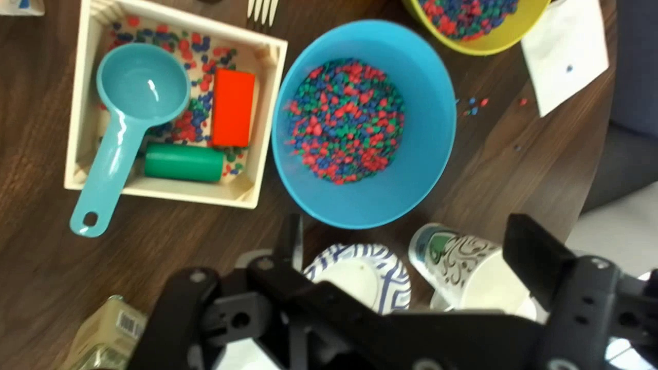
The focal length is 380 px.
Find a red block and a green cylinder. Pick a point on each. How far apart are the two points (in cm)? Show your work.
Red block: at (232, 108), depth ≈ 31.0 cm
Green cylinder: at (184, 162), depth ≈ 31.3 cm
Gap in the image plane ≈ 6.0 cm
Depth gap = 31.3 − 31.0 = 0.3 cm
Straight-line distance = √(gap in the image plane² + depth gap²) = √(6.0² + 0.3²) = 6.0 cm
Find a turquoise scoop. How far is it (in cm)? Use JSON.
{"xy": [123, 136], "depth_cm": 26.6}
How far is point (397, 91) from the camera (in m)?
0.38
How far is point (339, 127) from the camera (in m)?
0.37
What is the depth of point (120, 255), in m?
0.34
